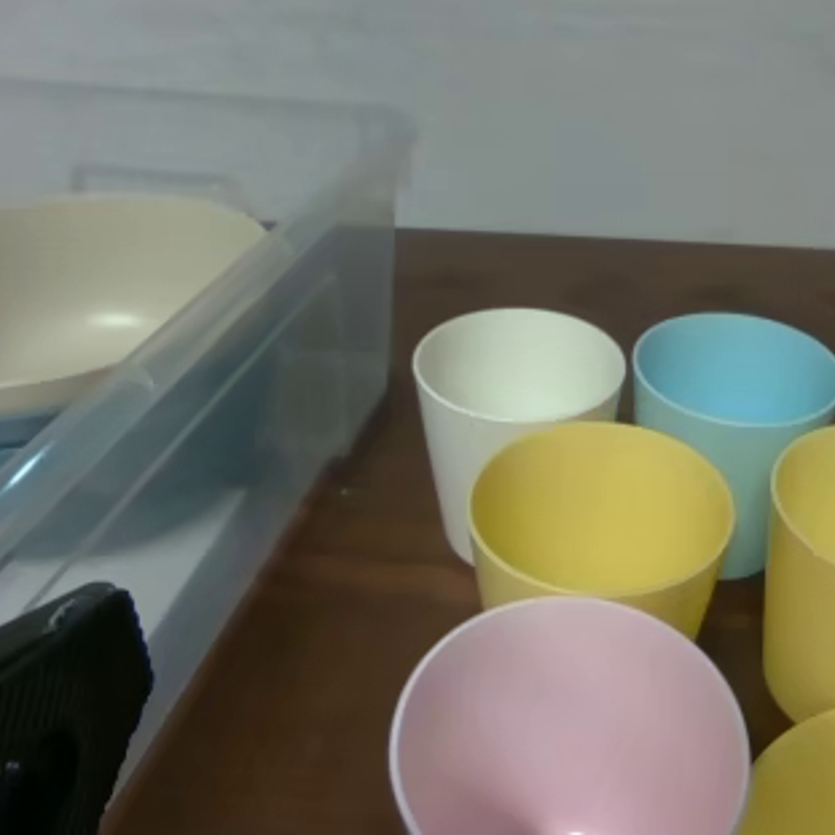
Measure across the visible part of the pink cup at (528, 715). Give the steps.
Actual span: about 7.4 cm
Endpoints: (396, 715), (739, 715)
Apparent span = 739 - 396 = 343 px
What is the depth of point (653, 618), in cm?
21.0
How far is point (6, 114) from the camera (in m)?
0.41
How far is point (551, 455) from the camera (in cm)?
27.7
